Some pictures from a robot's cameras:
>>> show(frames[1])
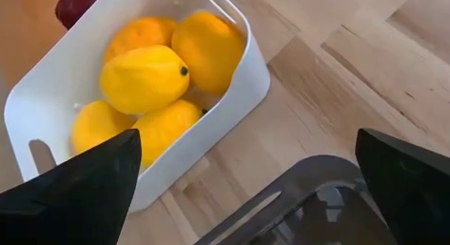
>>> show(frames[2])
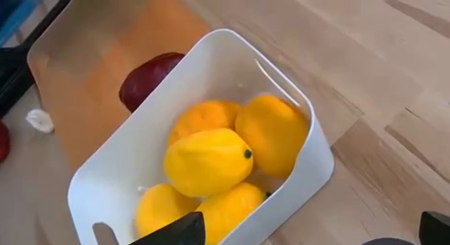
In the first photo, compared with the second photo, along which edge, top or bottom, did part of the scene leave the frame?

top

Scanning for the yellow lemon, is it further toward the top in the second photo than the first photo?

no

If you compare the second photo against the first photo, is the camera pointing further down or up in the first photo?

down

